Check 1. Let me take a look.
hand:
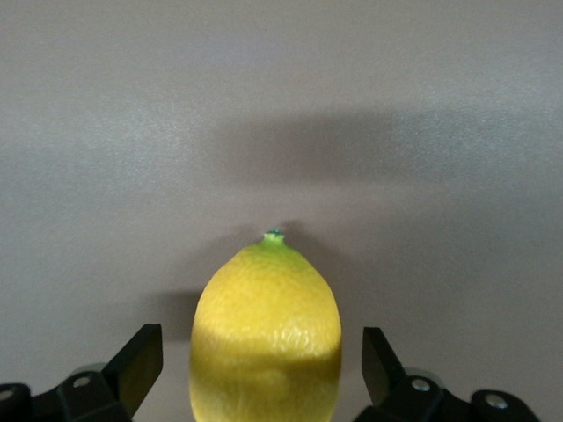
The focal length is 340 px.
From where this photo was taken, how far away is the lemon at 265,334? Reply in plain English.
Close to 118 millimeters.

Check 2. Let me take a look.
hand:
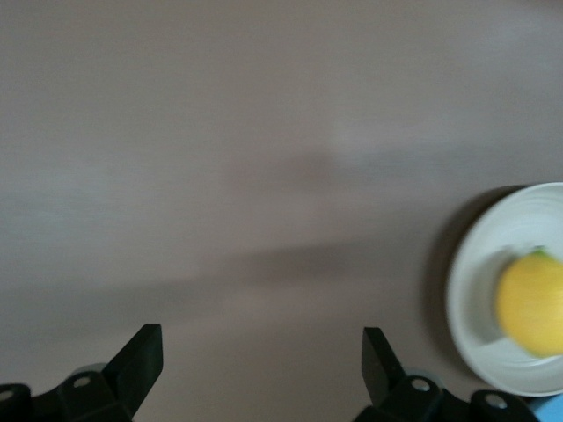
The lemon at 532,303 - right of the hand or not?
Yes.

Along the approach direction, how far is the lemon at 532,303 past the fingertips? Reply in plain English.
106 millimeters from the fingertips.

